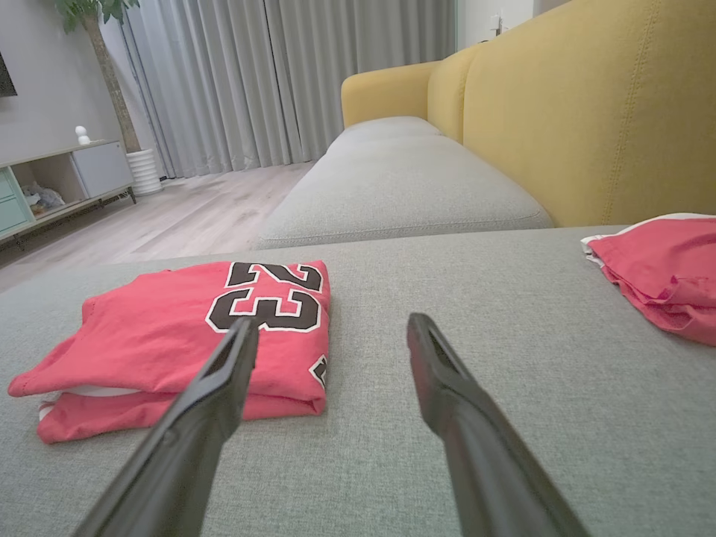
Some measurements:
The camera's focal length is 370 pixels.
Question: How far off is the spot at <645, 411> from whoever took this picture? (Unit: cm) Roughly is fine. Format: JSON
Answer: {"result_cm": 20}

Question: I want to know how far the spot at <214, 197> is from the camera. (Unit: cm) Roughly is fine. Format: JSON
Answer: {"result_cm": 272}

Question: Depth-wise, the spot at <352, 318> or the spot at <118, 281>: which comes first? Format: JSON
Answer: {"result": "spot at <352, 318>"}

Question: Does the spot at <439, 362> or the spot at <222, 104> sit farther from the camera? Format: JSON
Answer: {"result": "spot at <222, 104>"}

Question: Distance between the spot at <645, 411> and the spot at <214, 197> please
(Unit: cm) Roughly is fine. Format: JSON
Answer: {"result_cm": 286}

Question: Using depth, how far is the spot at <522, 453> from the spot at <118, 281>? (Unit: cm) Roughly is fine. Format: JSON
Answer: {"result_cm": 50}

